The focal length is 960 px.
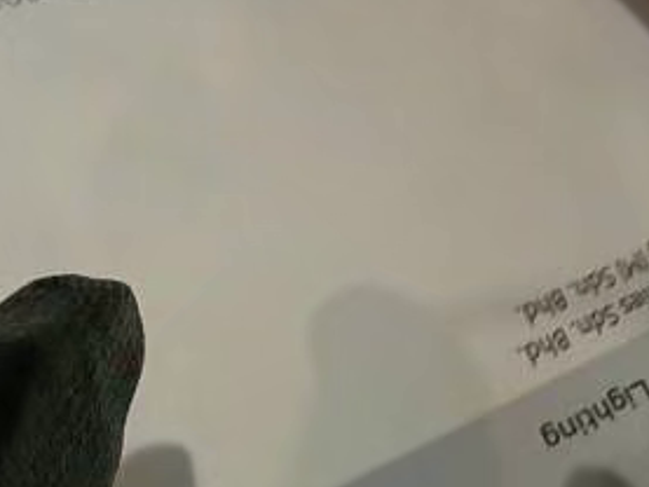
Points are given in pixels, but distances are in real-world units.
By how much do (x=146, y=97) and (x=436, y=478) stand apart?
3.46 inches

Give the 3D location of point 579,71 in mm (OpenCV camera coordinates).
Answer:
(54, -37, 196)

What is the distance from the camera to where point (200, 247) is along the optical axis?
167 mm

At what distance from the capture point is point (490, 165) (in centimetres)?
18.3

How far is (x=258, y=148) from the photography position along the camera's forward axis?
6.97 inches

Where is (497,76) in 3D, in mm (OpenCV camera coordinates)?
(36, -35, 193)

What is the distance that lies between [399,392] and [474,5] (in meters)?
0.09

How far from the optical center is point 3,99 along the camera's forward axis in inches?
6.92

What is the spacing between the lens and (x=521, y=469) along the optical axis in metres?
0.16

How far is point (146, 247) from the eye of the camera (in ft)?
0.54

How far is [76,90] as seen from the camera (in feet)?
0.58

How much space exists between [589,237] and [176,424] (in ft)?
0.28

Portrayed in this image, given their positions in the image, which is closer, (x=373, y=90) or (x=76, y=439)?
(x=76, y=439)

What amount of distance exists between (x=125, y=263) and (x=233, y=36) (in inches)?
2.10

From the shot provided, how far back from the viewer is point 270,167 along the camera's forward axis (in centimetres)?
17.6

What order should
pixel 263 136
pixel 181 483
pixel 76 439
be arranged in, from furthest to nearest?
pixel 263 136 > pixel 181 483 > pixel 76 439

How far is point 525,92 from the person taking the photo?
19.2 cm

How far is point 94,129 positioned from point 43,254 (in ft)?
0.09

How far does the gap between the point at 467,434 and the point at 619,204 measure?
0.191ft

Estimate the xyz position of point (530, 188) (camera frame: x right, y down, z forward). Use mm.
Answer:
(40, -11, 183)

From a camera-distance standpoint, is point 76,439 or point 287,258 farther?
point 287,258

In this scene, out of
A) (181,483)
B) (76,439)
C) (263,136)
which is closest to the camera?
(76,439)

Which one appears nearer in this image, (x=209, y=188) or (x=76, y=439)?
(x=76, y=439)
